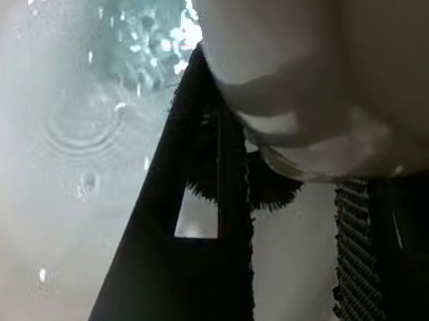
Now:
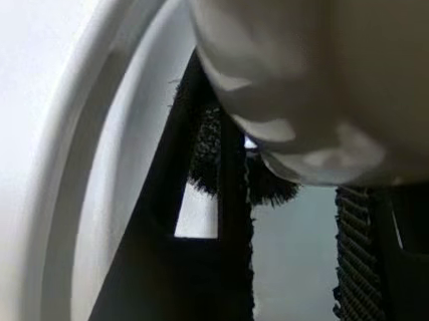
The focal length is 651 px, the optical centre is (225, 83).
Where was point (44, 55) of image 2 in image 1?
out of view
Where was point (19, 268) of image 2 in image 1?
out of view
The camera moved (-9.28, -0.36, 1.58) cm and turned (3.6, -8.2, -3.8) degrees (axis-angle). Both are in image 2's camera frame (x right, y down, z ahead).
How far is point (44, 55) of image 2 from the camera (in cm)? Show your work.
Same point in image 1: out of view, so can't triangulate
Depth ~ 25.5 cm
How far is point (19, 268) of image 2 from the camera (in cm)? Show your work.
Same point in image 1: out of view, so can't triangulate
Depth ~ 25.7 cm
